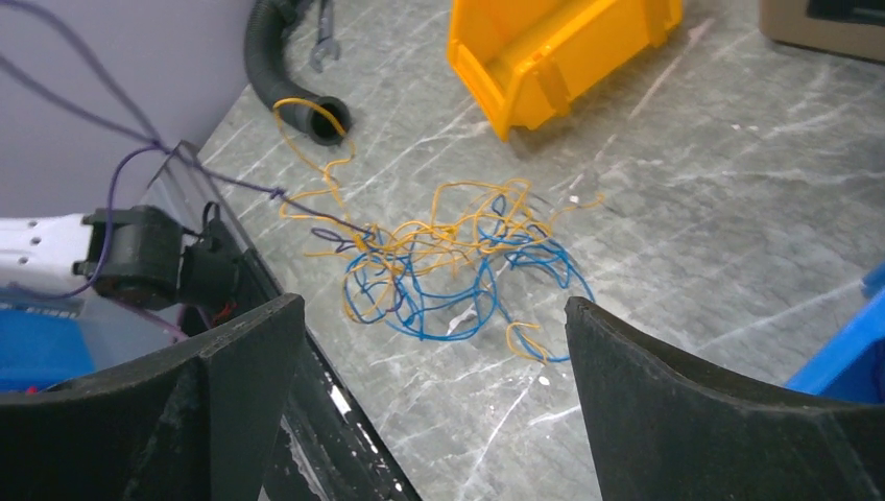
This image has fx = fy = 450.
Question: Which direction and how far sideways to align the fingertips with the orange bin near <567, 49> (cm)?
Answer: right by 9 centimetres

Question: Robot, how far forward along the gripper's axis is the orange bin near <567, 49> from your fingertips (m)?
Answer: 0.24 metres

